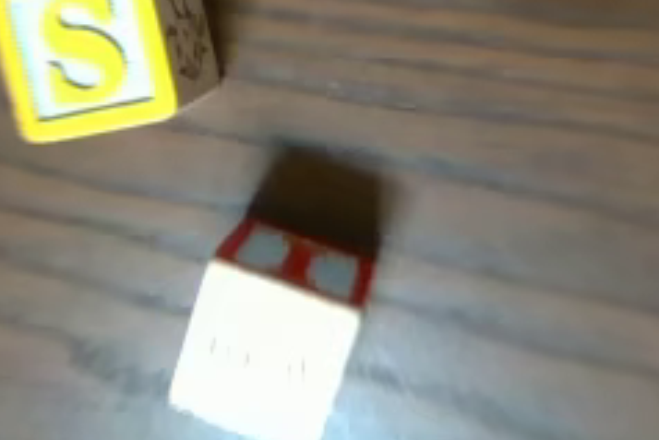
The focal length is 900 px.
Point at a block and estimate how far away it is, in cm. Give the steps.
Position in the image: (95, 12)
Edge pixels: (0, 64), (203, 18)
Span in pixels = √((203 − 0)² + (64 − 18)²) = 208 px
Real span ≈ 3.7 cm
Distance = focal length × real span / span in pixels = 900 × 3.7 / 208 = 16.0 cm
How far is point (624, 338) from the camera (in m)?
0.184
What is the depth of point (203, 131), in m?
0.187
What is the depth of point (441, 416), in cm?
19.5
